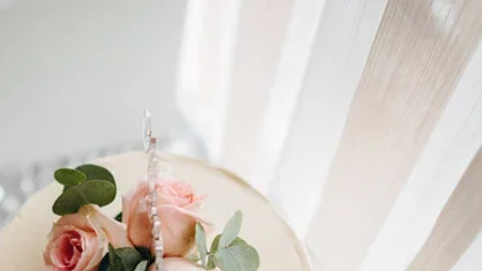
Q1. Length of the green leaf at (84, 196)?
A1. I make the green leaf at (84, 196) about 4.0 centimetres.

Q2. Guess how far the green leaf at (84, 196) is from the lens.
A2. Around 69.7 centimetres.

